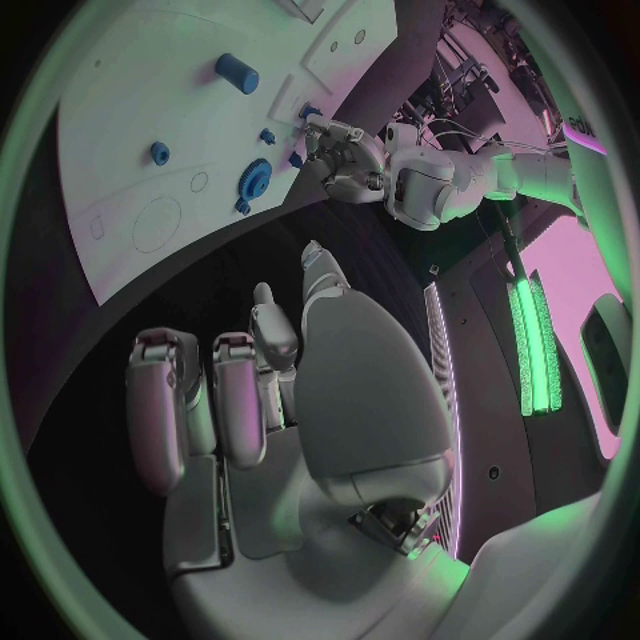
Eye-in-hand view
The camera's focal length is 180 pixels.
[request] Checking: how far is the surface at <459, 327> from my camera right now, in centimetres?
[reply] Roughly 164.1 centimetres
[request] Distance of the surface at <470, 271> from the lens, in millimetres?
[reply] Roughly 1941 millimetres
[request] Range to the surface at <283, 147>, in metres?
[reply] Roughly 0.239 metres
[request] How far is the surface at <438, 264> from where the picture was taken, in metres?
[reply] Roughly 2.336 metres
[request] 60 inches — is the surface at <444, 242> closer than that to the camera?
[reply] No
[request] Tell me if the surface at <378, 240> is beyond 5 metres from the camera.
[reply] No
